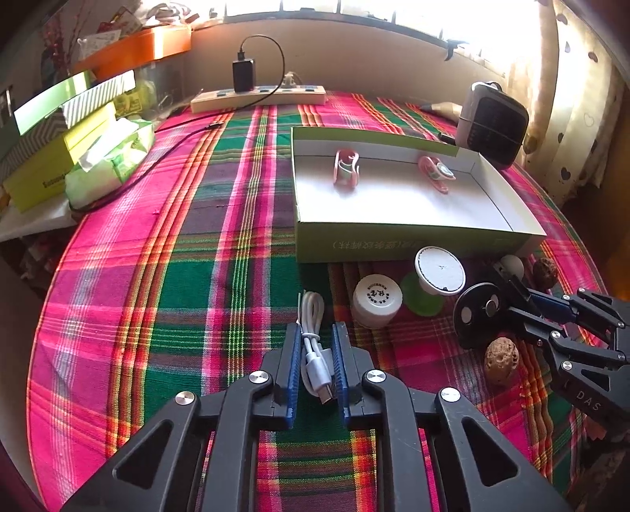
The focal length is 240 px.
Flicking between left and right images of a stereo camera here, which would appear to jump more: the small white cap at (x=377, y=297) or the pink clip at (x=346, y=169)?
[a] the small white cap
[b] the pink clip
a

To increase the gap between the small white cap at (x=377, y=297) and the white ball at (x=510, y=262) by moving only the small white cap at (x=377, y=297), do I sweep it left or right in the image?
[a] left
[b] right
a

Printed on a clear overhead transparency and flipped over, which side of the small white cap at (x=377, y=297) would the white ball show up on, left or right?
[a] left
[b] right
a

Cutting away the image from the bottom up, is the pink clip gone before the white ball?
[a] yes
[b] no
b

